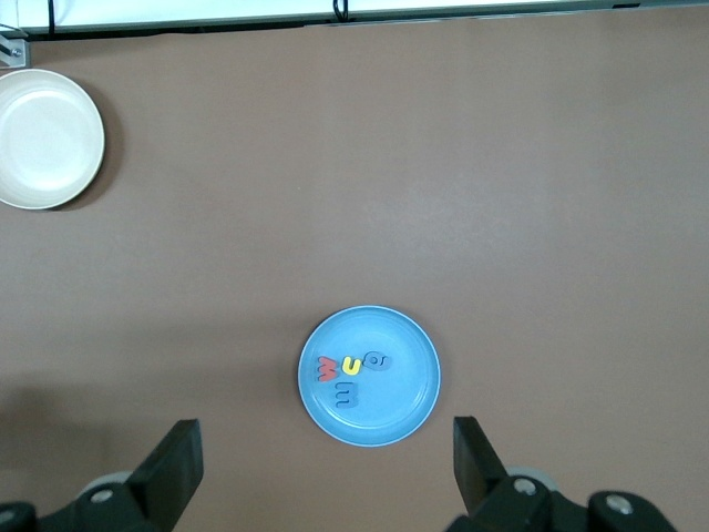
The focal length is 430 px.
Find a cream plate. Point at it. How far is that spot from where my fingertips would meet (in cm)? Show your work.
Where the fingertips would meet: pixel (328, 423), depth ≈ 16.4 cm
Cream plate: pixel (43, 137), depth ≈ 62.9 cm
Forward = object depth - fingertip depth = 62.9 - 16.4 = 46.5 cm
Right of the fingertips ≈ -45.4 cm
Down from the fingertips ≈ -25.2 cm
Distance = √(forward² + right² + down²) = √(46.5² + (-45.4)² + (-25.2)²) = 69.7 cm
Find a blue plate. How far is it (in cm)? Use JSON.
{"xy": [398, 398], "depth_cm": 61.3}
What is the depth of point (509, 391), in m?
0.615
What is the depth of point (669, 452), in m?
0.609
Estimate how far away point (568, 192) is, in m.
0.613
